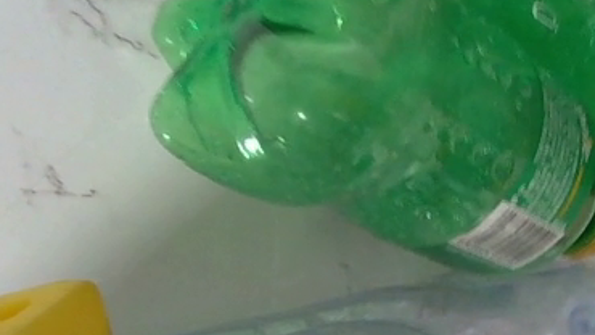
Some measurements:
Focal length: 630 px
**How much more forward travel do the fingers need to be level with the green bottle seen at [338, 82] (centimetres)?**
Approx. 3.1 centimetres

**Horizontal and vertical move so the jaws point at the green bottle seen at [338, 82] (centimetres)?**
0.8 centimetres to the left and 2.4 centimetres up

